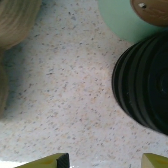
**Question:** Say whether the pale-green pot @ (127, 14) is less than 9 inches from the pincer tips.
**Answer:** yep

